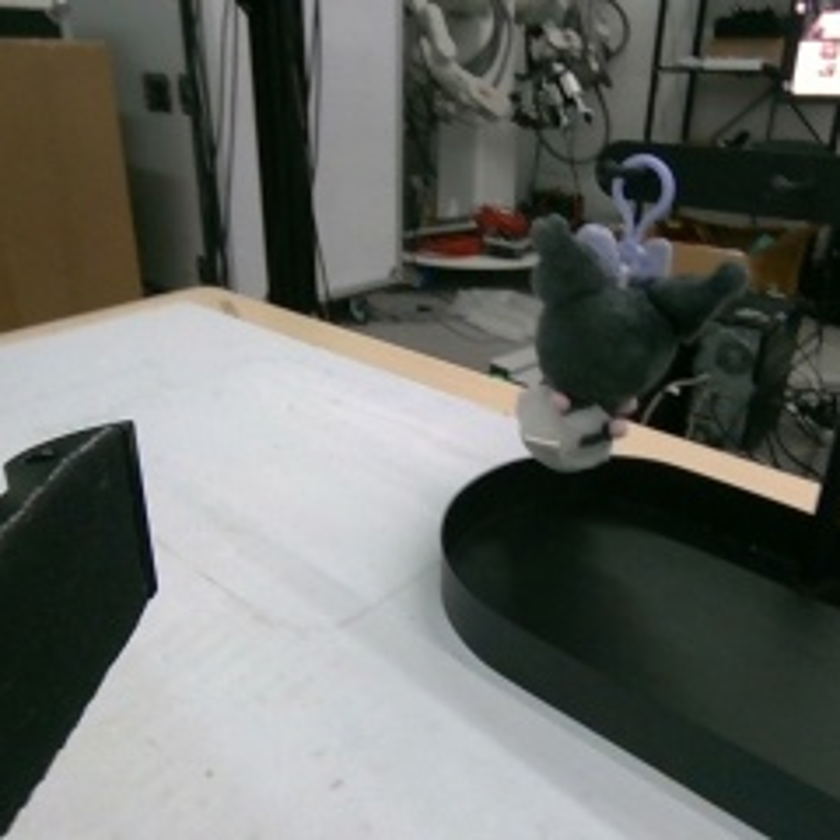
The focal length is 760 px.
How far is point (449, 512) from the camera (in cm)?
36.1
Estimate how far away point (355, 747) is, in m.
0.272
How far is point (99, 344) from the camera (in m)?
0.640
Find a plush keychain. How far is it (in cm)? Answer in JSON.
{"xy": [621, 316], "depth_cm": 33.5}
